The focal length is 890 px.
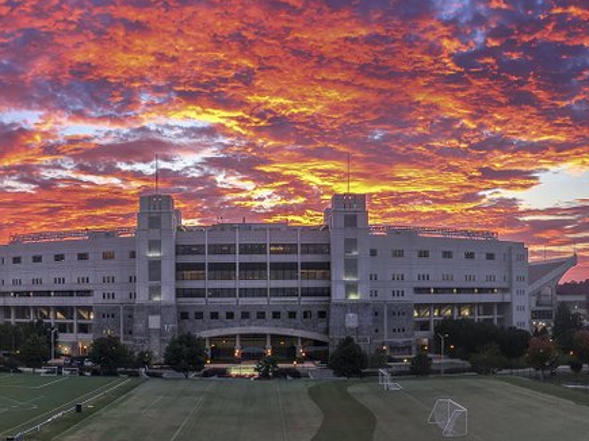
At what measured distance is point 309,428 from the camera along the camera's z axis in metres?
67.6

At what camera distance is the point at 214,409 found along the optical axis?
78471 millimetres

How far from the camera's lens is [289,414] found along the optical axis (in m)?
75.4

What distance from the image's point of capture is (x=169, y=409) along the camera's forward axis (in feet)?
255

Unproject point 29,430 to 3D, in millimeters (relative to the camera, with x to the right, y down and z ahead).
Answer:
(-18964, 15048, 61969)

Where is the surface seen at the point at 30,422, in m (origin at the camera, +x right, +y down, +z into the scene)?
(-20.56, 15.77, 67.53)

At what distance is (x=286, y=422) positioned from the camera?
70328mm

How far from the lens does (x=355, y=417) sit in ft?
243

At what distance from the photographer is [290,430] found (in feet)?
217

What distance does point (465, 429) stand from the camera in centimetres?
6645

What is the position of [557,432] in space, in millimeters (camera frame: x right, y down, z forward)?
(18361, 15043, 65485)

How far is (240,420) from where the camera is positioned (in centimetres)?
7158
